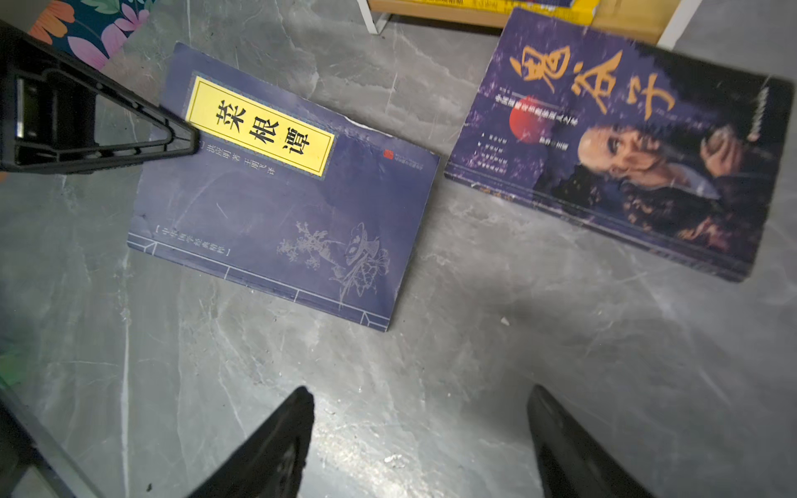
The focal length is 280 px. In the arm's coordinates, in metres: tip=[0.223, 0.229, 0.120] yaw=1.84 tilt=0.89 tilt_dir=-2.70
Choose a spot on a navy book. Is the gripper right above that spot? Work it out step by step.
Navy book: at (281, 206)
Spot straight below the gripper: (446, 383)
Error right in the picture ≈ -0.107 m
Error up in the picture ≈ 0.111 m
Picture right, in the arm's axes = (cos(yaw), sin(yaw)) = (cos(1.84), sin(1.84)) = (-0.266, 0.964)
Picture up, in the arm's axes = (-sin(yaw), cos(yaw)) = (-0.964, -0.266)
Move = error right × picture right + error up × picture up = -0.107 × (-0.266, 0.964) + 0.111 × (-0.964, -0.266) = (-0.079, -0.133) m
Target = tip + move = (0.223, 0.229) + (-0.079, -0.133) = (0.144, 0.096) m
Distance to move = √((-0.079)² + (-0.133)²) = 0.155 m
Lined up (within 0.02 m)? 0.155 ≥ 0.02, so no
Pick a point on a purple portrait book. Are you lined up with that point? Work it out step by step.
Purple portrait book: at (625, 142)
Spot straight below the gripper: (446, 383)
Error right in the picture ≈ 0.143 m
Error up in the picture ≈ 0.153 m
Picture right, in the arm's axes = (cos(yaw), sin(yaw)) = (cos(1.84), sin(1.84)) = (-0.266, 0.964)
Picture up, in the arm's axes = (-sin(yaw), cos(yaw)) = (-0.964, -0.266)
Move = error right × picture right + error up × picture up = 0.143 × (-0.266, 0.964) + 0.153 × (-0.964, -0.266) = (-0.186, 0.097) m
Target = tip + move = (0.223, 0.229) + (-0.186, 0.097) = (0.037, 0.326) m
Distance to move = √((-0.186)² + 0.097²) = 0.210 m
Lined up (within 0.02 m)? 0.210 ≥ 0.02, so no
